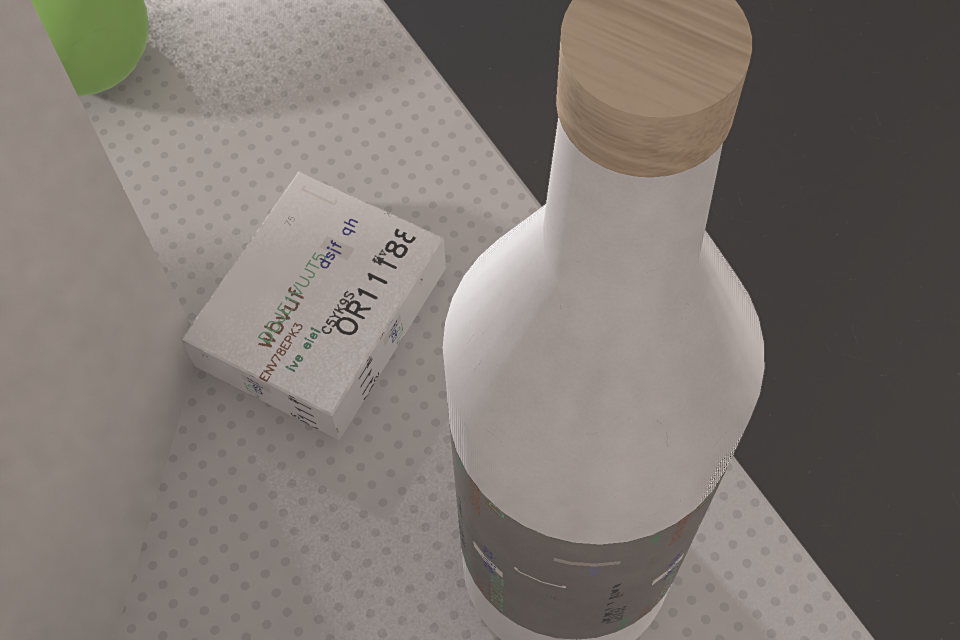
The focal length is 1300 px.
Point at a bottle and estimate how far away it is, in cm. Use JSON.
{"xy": [606, 335], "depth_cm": 25.9}
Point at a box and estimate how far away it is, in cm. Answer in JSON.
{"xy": [317, 304], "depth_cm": 49.1}
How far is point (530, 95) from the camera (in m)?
1.468
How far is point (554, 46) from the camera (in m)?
1.498
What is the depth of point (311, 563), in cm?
47.5
